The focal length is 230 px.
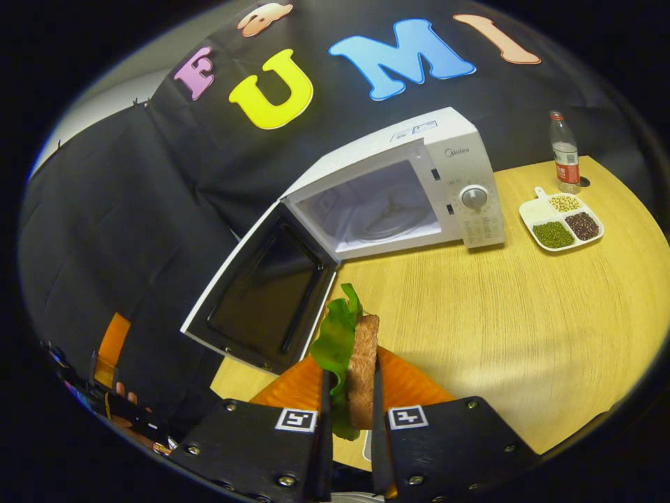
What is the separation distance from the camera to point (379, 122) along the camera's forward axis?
0.52 meters

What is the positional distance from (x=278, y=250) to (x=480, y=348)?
376mm

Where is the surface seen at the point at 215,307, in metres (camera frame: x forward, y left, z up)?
(0.272, 0.169, -0.087)

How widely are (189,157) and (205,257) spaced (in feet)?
1.86

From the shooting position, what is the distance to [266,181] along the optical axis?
0.78 metres

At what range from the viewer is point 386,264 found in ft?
1.49

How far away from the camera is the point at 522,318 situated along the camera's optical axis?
21.9 centimetres

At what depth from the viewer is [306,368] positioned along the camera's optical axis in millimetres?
113

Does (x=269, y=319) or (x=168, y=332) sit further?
(x=168, y=332)

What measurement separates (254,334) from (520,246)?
19.15 inches

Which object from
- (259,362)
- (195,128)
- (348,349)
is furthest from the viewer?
(195,128)

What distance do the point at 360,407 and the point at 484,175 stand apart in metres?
0.33

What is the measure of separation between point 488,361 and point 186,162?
1.26m

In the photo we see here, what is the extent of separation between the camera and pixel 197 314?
247 millimetres

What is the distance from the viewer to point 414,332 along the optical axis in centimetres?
30.7

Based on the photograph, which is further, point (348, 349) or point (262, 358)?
point (262, 358)

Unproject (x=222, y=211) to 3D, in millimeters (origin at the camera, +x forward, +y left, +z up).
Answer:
(954, 534, 217)

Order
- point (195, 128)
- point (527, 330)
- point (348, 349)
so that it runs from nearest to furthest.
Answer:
point (348, 349), point (527, 330), point (195, 128)

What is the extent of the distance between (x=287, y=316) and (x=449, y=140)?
40.5cm

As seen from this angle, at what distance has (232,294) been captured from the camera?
30.1 cm

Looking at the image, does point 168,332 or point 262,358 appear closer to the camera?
point 262,358

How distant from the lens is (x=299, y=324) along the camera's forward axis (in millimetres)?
390

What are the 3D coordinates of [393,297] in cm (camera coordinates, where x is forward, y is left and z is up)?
(38.2, -10.4, -9.4)
